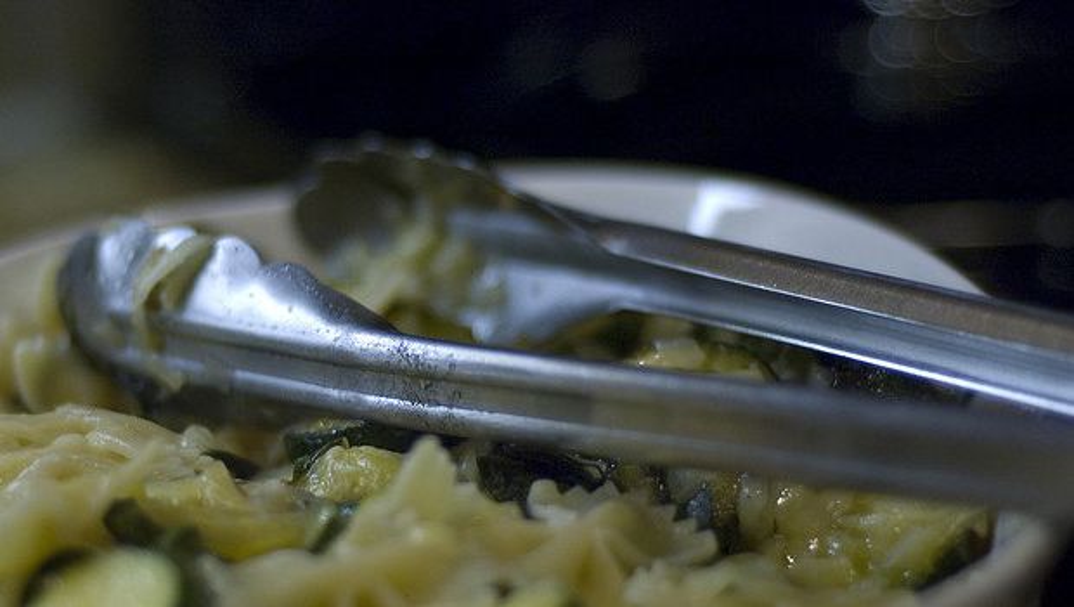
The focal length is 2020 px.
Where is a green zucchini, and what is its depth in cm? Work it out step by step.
Location: (342, 436)
Edges: (284, 446), (418, 432)
Size in the image = sqrt((418 - 284)^2 + (446 - 432)^2) = 135 px
Real size: about 2.8 cm
Distance = focal length * real size / size in the image = 2020 * 2.8 / 135 = 41.9 cm
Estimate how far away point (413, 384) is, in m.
0.393
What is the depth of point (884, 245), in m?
0.478
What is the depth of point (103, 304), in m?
0.465
